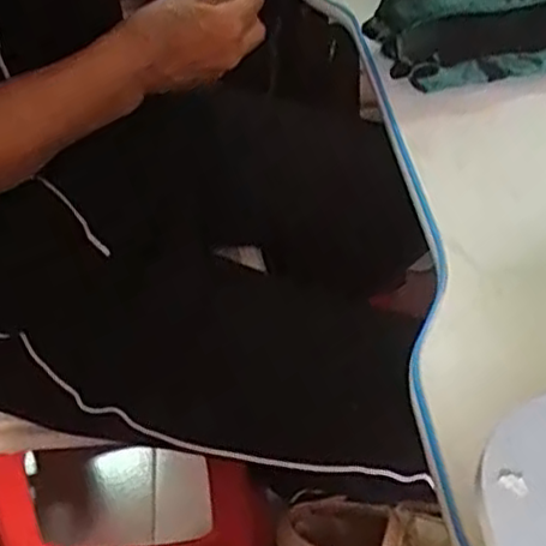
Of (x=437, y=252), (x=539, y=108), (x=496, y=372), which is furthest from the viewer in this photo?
(x=539, y=108)

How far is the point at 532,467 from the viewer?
1.030 ft

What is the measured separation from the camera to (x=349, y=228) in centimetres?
70.9

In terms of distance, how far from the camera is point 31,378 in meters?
0.61

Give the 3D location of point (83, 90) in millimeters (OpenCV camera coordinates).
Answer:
(-127, -122, 517)

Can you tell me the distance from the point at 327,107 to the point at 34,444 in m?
0.57

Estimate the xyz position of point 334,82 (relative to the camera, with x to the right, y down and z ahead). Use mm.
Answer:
(84, -261, 1071)

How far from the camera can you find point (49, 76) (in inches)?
20.74

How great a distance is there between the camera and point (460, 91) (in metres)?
0.64

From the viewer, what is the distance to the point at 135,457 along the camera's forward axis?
108.1 centimetres

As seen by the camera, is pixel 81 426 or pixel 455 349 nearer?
pixel 455 349

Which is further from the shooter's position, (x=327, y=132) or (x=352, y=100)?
(x=352, y=100)

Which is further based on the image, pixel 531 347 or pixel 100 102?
pixel 100 102

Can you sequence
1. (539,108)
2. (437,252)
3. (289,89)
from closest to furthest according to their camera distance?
(437,252)
(539,108)
(289,89)

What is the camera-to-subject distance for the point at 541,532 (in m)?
0.30

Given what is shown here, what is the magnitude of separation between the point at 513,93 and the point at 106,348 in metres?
0.39

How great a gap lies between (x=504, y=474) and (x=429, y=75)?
39.9 centimetres

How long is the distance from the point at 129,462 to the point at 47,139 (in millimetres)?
664

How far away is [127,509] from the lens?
1.09 m

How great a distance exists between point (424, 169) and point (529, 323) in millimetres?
142

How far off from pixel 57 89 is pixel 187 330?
0.22m

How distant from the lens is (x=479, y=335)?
18.15 inches

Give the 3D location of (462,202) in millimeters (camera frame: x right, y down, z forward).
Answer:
(130, -49, 541)
